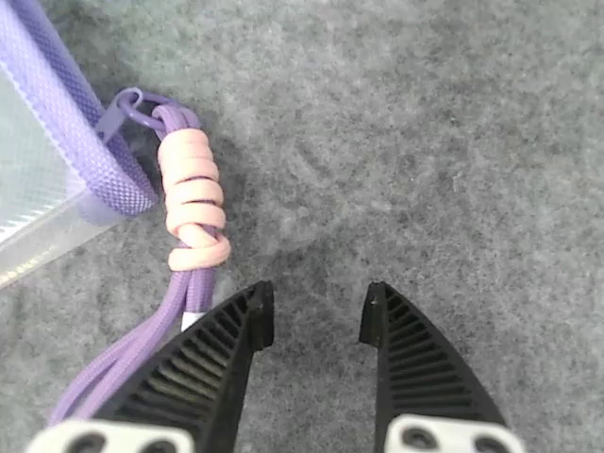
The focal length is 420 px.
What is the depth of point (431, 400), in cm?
8.5
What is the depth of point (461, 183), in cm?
14.2
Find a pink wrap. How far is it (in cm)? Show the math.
Position in the image: (195, 204)
Endpoints: (187, 129), (200, 267)
Size in pixels = √((200 − 187)² + (267 − 129)²) = 139 px
Real size ≈ 4.0 cm
Depth = focal length × real size ÷ size in pixels = 420 × 4.0 ÷ 139 = 12.1 cm
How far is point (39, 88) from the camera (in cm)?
11.6
